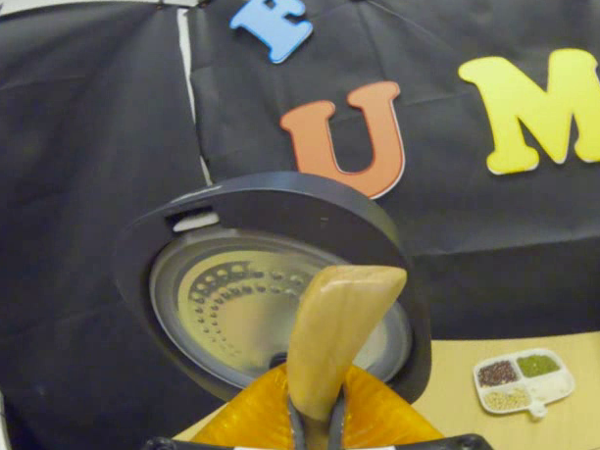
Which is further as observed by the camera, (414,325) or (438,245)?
(438,245)

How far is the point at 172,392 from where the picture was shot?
809mm

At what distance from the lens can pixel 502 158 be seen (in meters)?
0.548

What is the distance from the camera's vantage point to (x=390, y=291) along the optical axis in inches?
3.49

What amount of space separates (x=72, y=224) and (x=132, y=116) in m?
0.410

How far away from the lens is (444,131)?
23.30 inches

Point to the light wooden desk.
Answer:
(589,417)

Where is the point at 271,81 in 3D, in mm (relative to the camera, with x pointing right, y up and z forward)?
(-84, 459, 800)

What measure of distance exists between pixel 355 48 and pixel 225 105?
1.457 feet

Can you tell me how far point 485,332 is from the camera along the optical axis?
0.589 m

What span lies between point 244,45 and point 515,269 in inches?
40.18

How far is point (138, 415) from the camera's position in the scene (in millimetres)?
814

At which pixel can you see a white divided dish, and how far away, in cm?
[523,379], 35.0 cm

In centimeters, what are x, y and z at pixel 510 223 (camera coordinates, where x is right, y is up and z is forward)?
(43.9, 1.0, 55.1)

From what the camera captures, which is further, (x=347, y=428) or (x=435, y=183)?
(x=435, y=183)

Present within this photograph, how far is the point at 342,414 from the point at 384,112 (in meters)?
0.677

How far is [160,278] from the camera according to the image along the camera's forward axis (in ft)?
0.607

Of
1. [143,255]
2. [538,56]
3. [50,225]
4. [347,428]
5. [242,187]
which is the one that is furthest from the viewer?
[50,225]

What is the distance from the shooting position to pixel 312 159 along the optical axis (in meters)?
0.748
